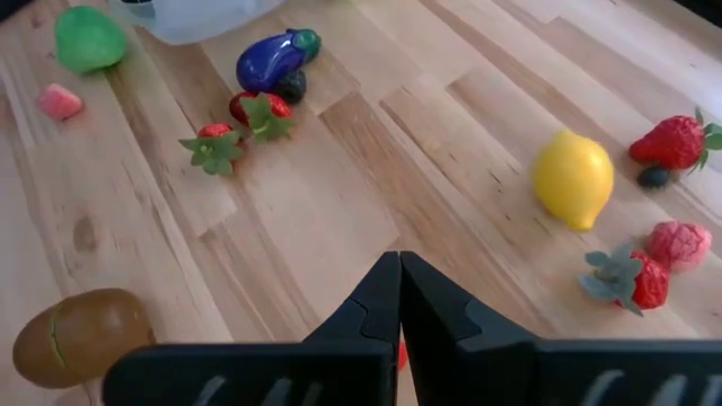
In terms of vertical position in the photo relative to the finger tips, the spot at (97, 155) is further up.
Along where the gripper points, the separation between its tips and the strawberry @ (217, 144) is 16.1cm.
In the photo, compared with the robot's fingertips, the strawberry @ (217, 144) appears higher.
